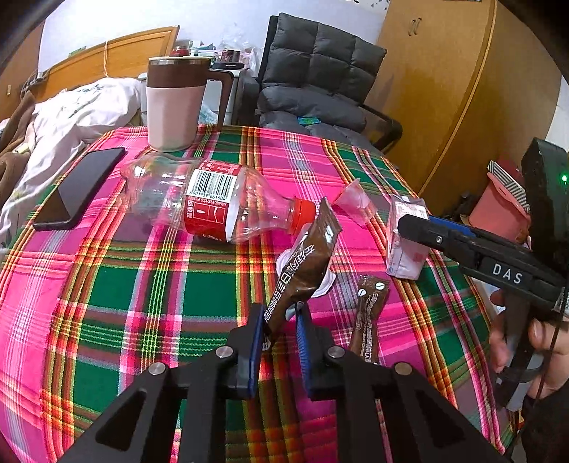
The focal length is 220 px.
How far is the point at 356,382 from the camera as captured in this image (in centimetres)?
5.7

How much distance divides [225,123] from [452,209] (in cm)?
87.1

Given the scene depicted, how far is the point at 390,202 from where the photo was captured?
0.972 ft

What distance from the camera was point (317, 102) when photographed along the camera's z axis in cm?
69.6

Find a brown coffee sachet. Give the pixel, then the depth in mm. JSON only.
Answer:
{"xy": [304, 265], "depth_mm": 92}

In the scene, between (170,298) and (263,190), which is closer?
(170,298)

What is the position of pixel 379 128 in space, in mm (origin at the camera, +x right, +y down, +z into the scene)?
(357, -393, 722)

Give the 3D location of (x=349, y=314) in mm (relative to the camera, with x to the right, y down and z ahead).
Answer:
(49, 61, 153)

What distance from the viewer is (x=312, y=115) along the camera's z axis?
0.701 m

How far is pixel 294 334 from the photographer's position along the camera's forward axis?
13.3 cm

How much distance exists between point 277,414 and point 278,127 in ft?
1.993

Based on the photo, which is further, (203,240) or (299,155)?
(299,155)

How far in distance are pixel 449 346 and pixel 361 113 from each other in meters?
0.839

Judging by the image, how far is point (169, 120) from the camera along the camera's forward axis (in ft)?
0.767

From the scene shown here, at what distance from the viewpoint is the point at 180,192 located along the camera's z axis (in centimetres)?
13.6

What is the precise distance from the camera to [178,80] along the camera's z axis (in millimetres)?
201

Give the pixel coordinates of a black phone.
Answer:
(79, 188)

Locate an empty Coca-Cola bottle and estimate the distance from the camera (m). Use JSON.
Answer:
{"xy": [215, 202], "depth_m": 0.138}

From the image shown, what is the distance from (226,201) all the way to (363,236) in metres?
0.149

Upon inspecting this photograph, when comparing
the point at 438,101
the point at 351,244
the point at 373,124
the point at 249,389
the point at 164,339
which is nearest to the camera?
the point at 249,389
